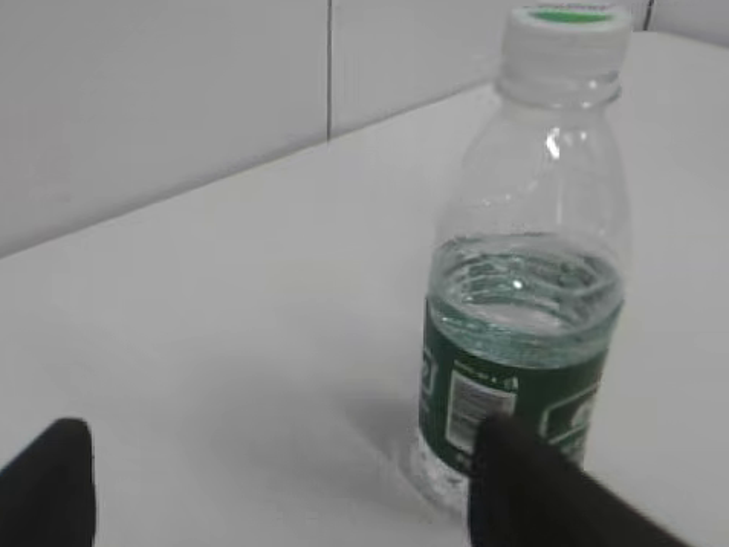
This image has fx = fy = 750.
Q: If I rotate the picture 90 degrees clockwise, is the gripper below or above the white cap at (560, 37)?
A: Above.
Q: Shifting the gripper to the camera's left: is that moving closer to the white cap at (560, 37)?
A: No.
